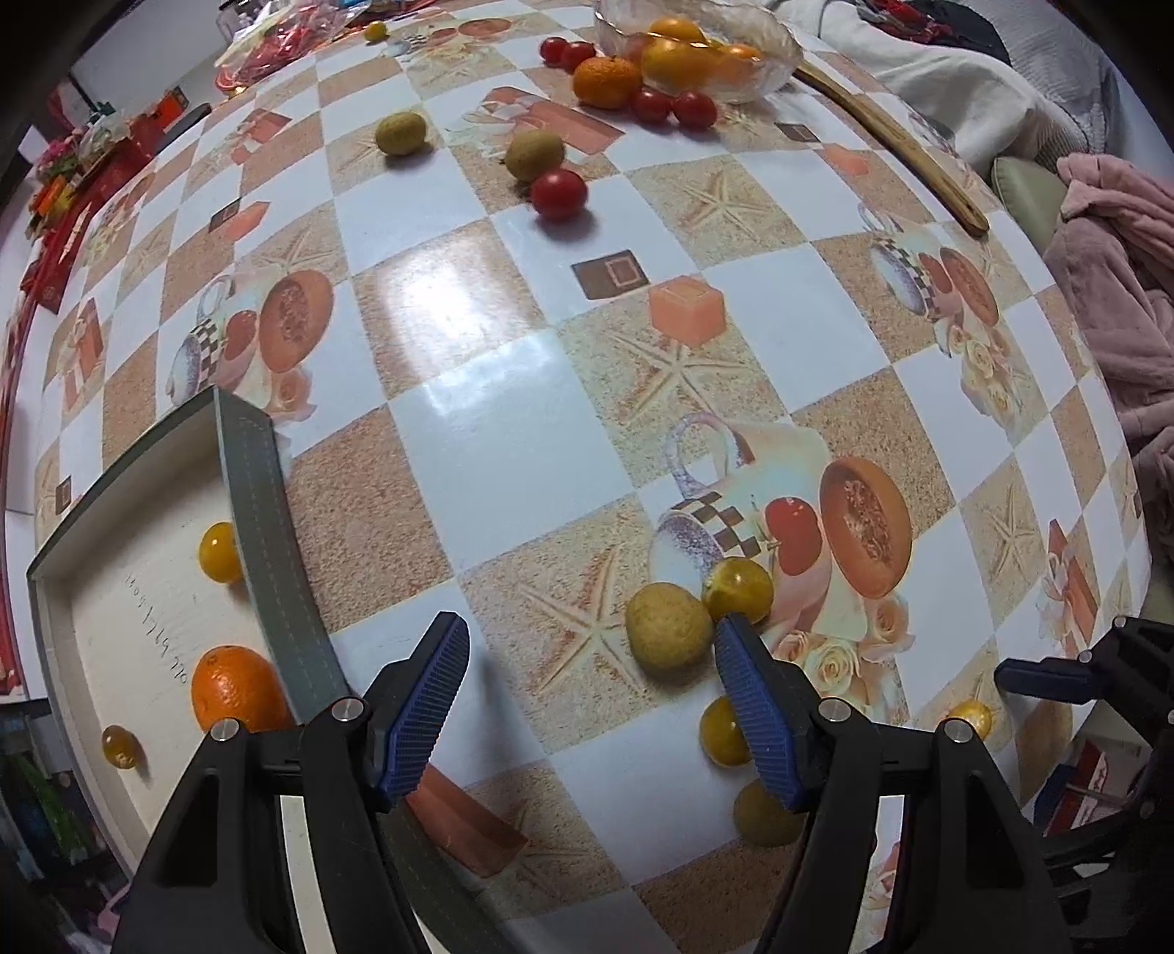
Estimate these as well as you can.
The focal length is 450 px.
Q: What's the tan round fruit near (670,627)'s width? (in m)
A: Roughly 0.023 m.
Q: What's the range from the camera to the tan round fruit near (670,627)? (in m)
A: About 0.119 m.
